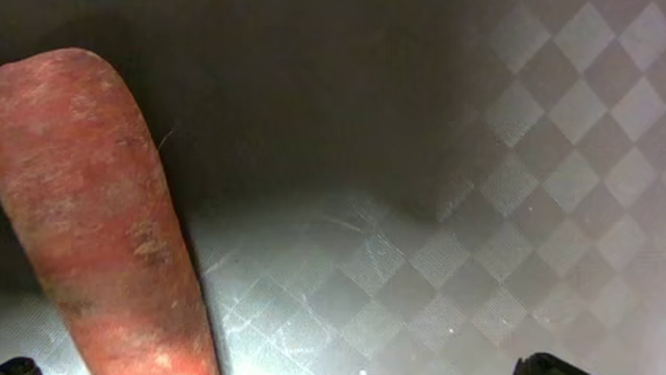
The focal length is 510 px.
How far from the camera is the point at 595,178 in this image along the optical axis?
0.138 m

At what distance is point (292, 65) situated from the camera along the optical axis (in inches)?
4.38

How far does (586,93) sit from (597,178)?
0.022 metres

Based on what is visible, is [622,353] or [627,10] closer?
[627,10]

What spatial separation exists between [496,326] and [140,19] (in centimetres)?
11.5

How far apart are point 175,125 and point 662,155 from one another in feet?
0.405

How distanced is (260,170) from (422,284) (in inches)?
1.99

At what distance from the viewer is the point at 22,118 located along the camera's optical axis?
75 millimetres

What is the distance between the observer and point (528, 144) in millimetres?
131

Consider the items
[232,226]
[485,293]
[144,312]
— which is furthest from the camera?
[485,293]

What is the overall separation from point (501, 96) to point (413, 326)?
0.198 feet

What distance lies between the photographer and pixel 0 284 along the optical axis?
0.337ft

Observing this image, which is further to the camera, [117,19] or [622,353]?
[622,353]

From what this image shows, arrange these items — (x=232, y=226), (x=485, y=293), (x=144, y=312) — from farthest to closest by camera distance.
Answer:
(x=485, y=293) → (x=232, y=226) → (x=144, y=312)

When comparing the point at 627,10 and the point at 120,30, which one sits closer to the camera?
the point at 120,30

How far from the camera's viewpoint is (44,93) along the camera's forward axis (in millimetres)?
76

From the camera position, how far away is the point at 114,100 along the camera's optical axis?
8.2 centimetres

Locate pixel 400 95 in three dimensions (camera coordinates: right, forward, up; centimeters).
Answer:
(1.5, 11.9, 2.1)

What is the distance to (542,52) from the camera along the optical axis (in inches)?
4.99

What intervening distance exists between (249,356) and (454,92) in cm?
7.9

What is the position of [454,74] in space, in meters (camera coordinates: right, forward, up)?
(0.027, 0.122, 0.026)

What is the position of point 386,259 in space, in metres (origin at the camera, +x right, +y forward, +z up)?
(0.013, 0.126, -0.018)

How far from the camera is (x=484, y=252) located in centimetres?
13.3
